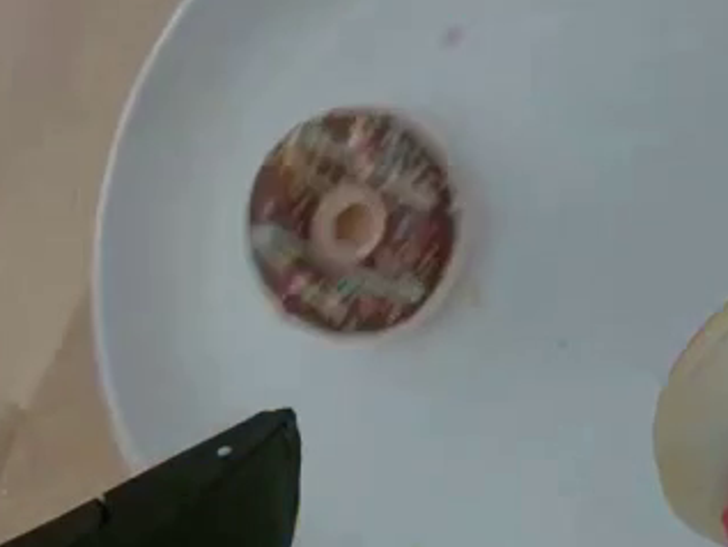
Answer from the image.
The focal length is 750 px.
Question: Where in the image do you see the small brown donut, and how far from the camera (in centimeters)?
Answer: (352, 219), 15.7 cm

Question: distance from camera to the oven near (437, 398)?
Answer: I can't see the oven here.

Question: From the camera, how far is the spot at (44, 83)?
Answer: 19.8 cm

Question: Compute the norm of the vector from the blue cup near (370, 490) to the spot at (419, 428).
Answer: I can't answer that: there isn't a blue cup in the photo.

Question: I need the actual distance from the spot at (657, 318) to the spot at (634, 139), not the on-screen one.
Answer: 3.9 cm

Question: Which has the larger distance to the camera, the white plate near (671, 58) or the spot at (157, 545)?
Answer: the white plate near (671, 58)

